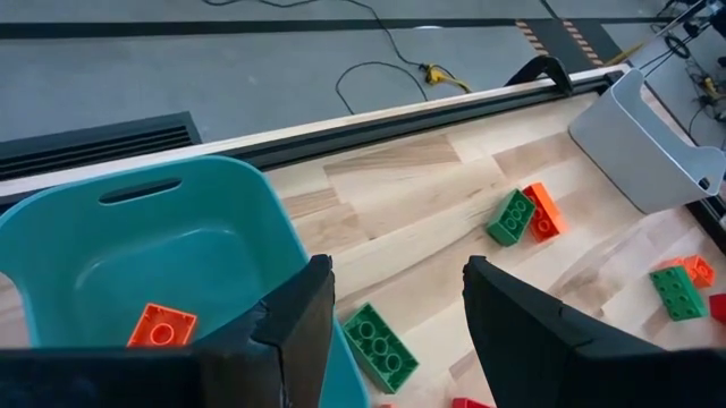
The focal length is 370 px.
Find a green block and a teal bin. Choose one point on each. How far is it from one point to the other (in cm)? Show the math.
Green block: at (380, 347), depth ≈ 29.0 cm
Teal bin: at (135, 249), depth ≈ 26.5 cm
Offset across the image ≈ 19.6 cm
Depth offset = 29.0 − 26.5 = 2.5 cm
Straight-line distance = √(offset across the image² + depth offset²) = √(19.6² + 2.5²) = 19.8 cm
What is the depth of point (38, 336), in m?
0.190
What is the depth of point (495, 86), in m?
2.041
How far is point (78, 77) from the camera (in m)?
1.187
